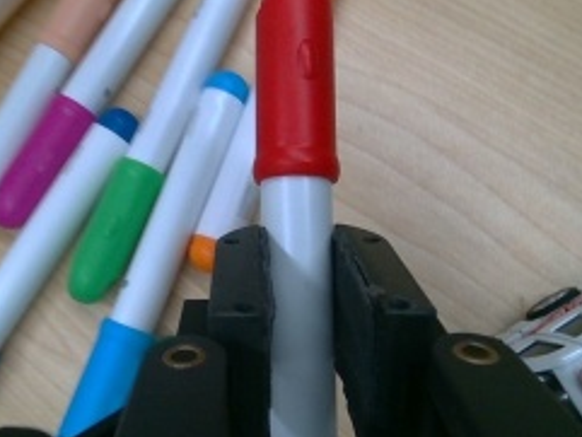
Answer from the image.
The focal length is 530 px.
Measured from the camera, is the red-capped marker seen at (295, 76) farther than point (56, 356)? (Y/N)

N

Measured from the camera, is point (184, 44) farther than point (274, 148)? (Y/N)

Y

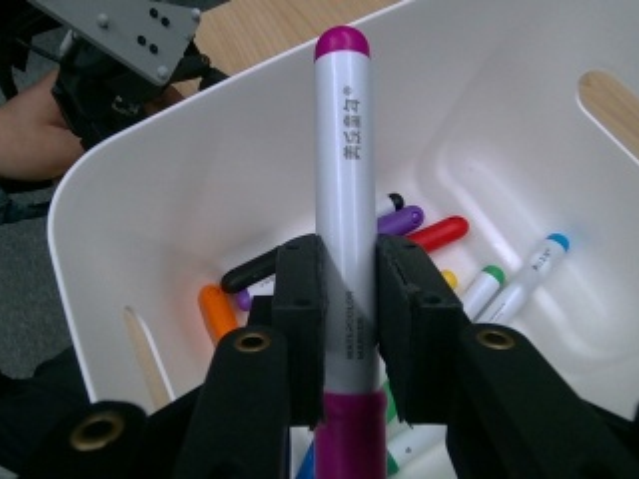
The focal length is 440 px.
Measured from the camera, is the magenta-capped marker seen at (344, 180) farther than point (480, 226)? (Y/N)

N

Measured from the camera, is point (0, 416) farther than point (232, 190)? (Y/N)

Y

